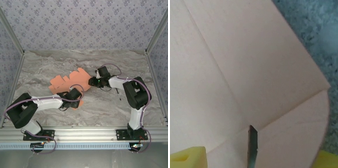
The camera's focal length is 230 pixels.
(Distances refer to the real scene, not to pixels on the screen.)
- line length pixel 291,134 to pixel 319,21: 4.6 centimeters.
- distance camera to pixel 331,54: 9.1 centimeters.
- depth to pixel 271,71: 9.9 centimeters.
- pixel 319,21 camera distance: 9.2 centimeters.
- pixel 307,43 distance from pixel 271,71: 1.9 centimeters.
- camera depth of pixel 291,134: 8.5 centimeters.
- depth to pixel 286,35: 9.4 centimeters.
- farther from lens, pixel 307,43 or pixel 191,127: Pixel 191,127.
